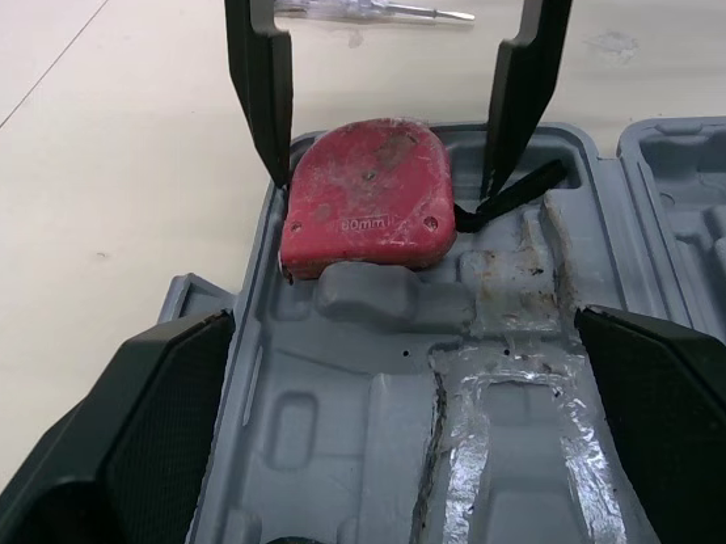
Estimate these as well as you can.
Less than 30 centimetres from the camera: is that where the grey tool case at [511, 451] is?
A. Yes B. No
A.
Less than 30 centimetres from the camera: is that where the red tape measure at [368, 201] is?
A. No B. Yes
B.
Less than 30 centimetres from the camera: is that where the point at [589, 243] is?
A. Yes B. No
A.
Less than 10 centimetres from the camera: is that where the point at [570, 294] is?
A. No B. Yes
A.
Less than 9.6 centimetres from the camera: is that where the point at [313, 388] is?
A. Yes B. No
B.
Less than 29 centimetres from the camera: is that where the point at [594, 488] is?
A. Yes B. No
A.
